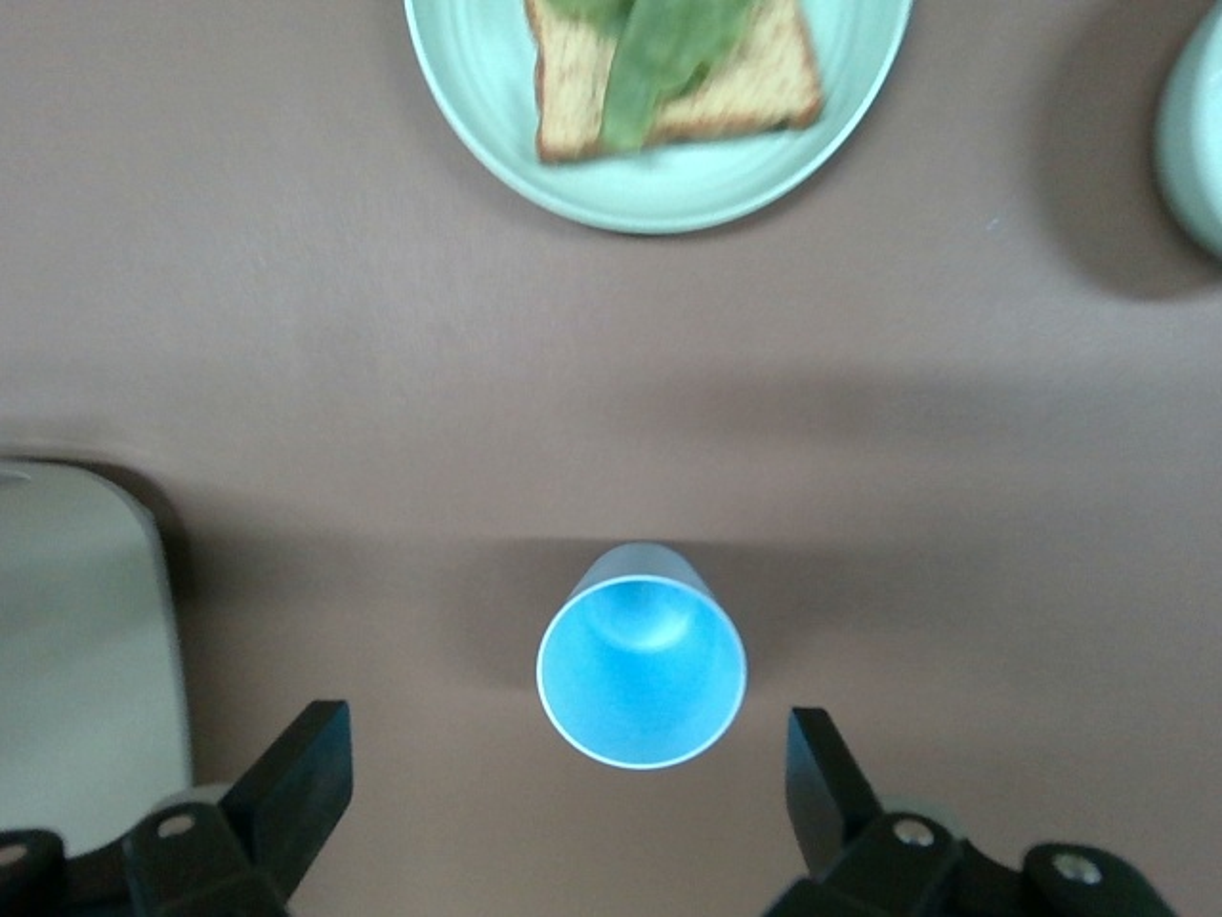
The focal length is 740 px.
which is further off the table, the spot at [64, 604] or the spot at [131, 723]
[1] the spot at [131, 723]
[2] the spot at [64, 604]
[2] the spot at [64, 604]
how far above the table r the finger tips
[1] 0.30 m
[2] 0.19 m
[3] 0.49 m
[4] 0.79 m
[2] 0.19 m
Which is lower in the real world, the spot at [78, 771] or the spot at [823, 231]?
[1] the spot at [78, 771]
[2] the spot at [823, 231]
[2] the spot at [823, 231]
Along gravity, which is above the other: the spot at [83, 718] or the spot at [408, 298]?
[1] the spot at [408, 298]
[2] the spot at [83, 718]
[2] the spot at [83, 718]
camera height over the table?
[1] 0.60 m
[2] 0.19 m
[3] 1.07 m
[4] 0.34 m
[4] 0.34 m
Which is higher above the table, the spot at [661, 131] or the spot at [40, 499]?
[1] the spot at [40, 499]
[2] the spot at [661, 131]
[1] the spot at [40, 499]
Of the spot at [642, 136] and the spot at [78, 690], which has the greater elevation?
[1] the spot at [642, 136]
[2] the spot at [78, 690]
[2] the spot at [78, 690]
